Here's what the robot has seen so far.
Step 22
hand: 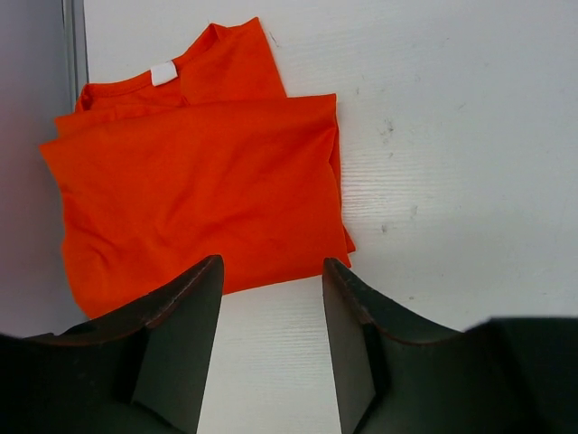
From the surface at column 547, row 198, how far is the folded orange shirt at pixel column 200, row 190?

0.283 m

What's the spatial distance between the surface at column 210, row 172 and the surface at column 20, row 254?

0.197 m

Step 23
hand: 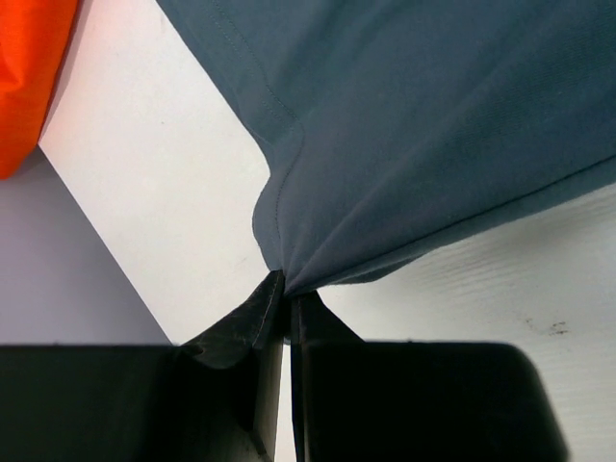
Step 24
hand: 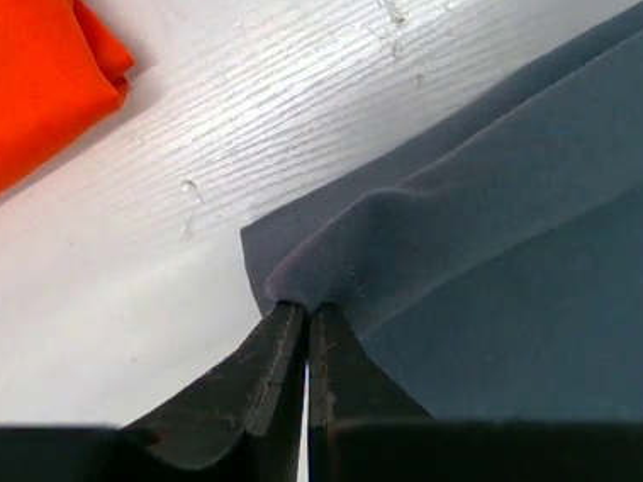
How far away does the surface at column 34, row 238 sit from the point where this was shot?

0.256 m

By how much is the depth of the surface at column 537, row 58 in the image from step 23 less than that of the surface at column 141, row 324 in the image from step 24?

0.129 m

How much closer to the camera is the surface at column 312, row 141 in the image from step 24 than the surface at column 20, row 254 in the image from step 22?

0.081 m

